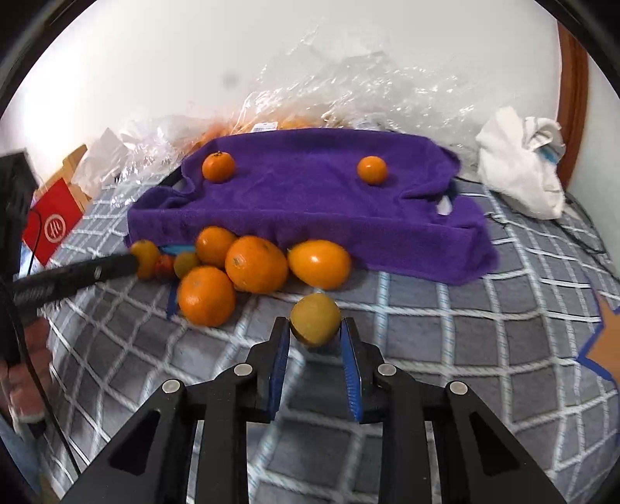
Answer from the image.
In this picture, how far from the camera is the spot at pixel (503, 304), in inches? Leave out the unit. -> 5.2
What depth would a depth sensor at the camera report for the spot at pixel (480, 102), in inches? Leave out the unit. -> 10.6
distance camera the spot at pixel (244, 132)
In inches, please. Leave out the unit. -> 15.0
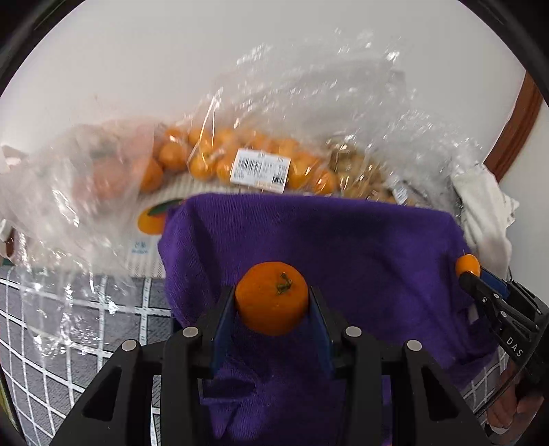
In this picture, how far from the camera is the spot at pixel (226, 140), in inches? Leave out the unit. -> 8.2
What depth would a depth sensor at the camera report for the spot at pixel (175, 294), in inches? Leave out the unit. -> 4.6
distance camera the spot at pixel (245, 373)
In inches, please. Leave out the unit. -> 4.5
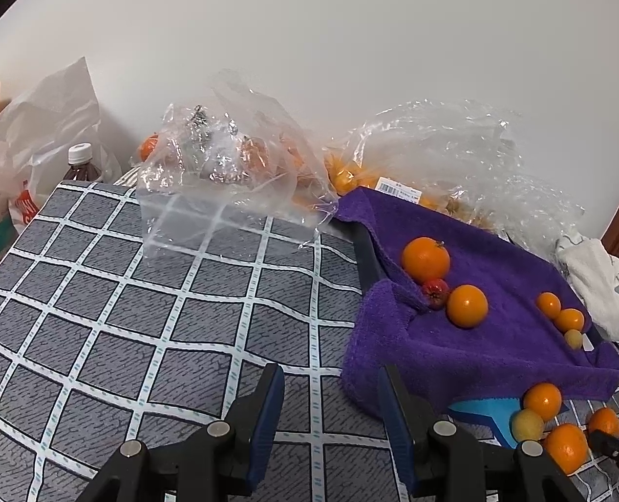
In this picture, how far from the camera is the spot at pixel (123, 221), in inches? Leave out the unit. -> 8.1
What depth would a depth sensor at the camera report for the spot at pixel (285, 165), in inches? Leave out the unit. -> 11.2
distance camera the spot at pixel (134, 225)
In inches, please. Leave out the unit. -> 8.1
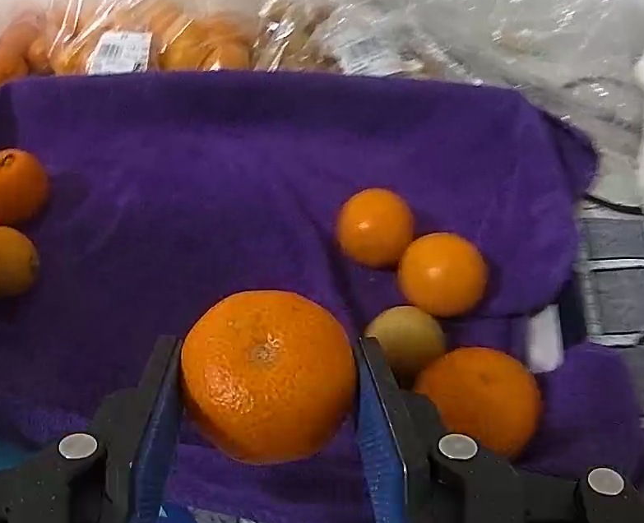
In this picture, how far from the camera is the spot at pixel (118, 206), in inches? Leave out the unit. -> 9.7
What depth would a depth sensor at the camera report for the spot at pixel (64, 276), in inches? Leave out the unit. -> 8.5
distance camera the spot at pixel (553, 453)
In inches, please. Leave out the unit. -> 5.3
